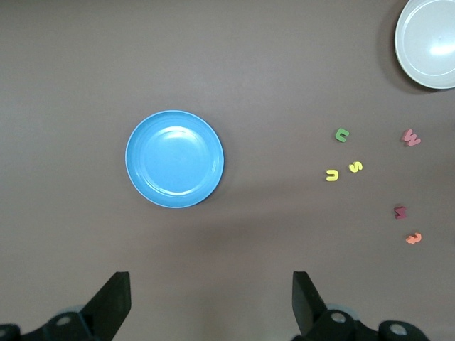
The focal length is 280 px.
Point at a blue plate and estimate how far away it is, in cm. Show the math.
Location: (174, 158)
Edges: (126, 159), (223, 159)
Size in pixels = 223 - 126 = 97 px
Physical size ≈ 19.6 cm
Depth = focal length × physical size / size in pixels = 280 × 19.6 / 97 = 56.6 cm
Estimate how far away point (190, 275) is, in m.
0.616
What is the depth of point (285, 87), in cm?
55.3
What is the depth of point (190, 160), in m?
0.569
